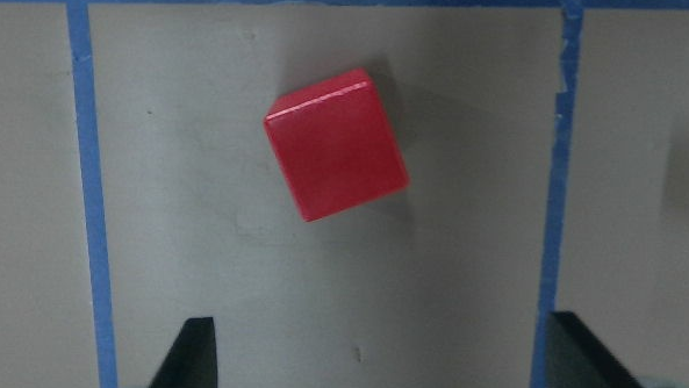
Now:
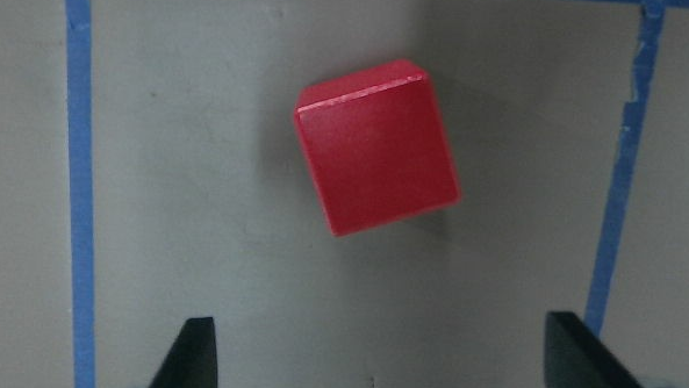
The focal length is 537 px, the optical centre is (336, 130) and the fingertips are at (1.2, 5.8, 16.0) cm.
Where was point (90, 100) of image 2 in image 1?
[95, 120]
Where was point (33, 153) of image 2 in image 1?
[50, 169]
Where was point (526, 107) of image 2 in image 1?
[471, 103]
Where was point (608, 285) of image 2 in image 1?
[557, 254]
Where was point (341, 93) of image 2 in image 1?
[302, 101]
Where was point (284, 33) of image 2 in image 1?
[256, 52]
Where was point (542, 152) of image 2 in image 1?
[488, 141]
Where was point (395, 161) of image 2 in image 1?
[350, 155]
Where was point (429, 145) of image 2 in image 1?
[376, 140]
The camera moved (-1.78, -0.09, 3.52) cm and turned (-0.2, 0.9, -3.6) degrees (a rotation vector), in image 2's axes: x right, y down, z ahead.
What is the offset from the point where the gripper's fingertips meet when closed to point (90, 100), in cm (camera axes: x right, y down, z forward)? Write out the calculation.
In image 1: (95, 120)
Lens distortion: small
Without the rotation = (95, 120) rotated by (0.2, -0.9, 3.6) degrees = (86, 103)
Parallax in x = 86 - 90 = -4 px, too small to triangulate
Depth by eye ≈ 21.8 cm
Right of the camera = (x - centre x) * depth / focal length = (90 - 336) * 21.8 / 537 = -10.0 cm
Down from the camera = (y - centre y) * depth / focal length = (100 - 130) * 21.8 / 537 = -1.2 cm
Offset = (right, down, depth) - fingertips = (-10.0, -1.2, 21.8) - (1.2, 5.8, 16.0) = (-11.2, -7.0, 5.8) cm
Would the fingertips close on that exact spot? no
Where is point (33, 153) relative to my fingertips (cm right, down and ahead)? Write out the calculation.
In image 1: (50, 169)
Lens distortion: small
Without the rotation = (50, 169) rotated by (0.2, -0.9, 3.6) degrees = (37, 149)
Parallax in x = 37 - 33 = 4 px, too small to triangulate
Depth by eye ≈ 22.3 cm
Right of the camera = (x - centre x) * depth / focal length = (33 - 336) * 22.3 / 537 = -12.6 cm
Down from the camera = (y - centre y) * depth / focal length = (153 - 130) * 22.3 / 537 = 1.0 cm
Offset = (right, down, depth) - fingertips = (-12.6, 1.0, 22.3) - (1.2, 5.8, 16.0) = (-13.8, -4.8, 6.3) cm
Would the fingertips close on that exact spot? no
